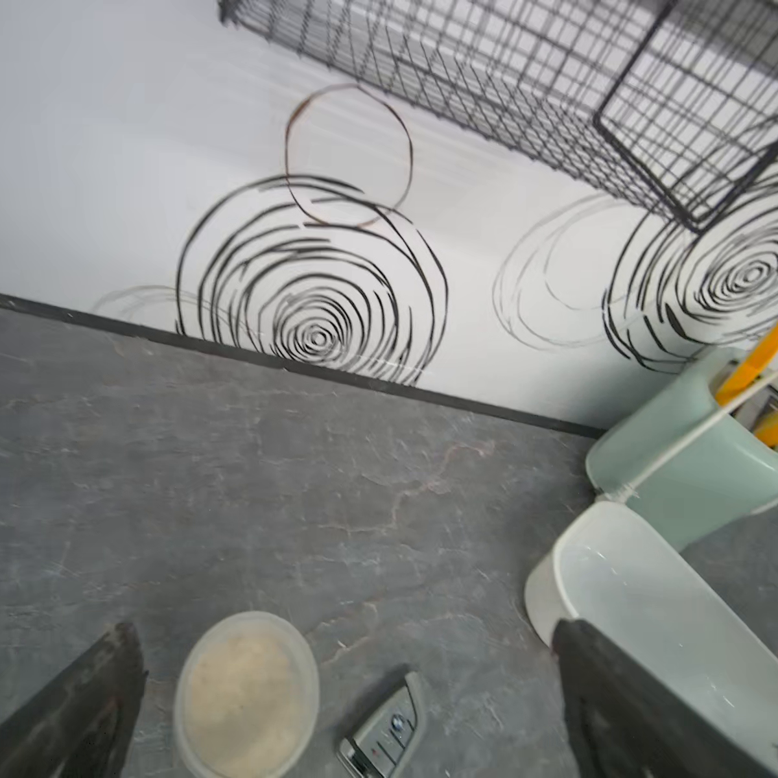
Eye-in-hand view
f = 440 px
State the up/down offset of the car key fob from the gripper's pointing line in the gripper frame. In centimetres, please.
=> Just 24.7 centimetres down.
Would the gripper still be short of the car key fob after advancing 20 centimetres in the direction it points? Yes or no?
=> No
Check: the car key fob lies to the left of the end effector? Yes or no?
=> No
